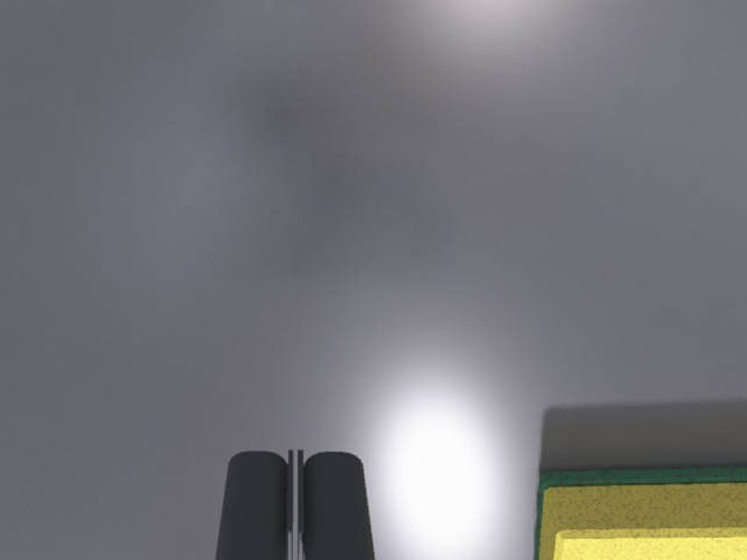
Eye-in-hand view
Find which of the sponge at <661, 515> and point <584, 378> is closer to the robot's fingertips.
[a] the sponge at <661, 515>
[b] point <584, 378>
[b]
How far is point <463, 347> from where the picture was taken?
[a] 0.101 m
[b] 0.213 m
[b]
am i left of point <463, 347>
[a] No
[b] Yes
[b]
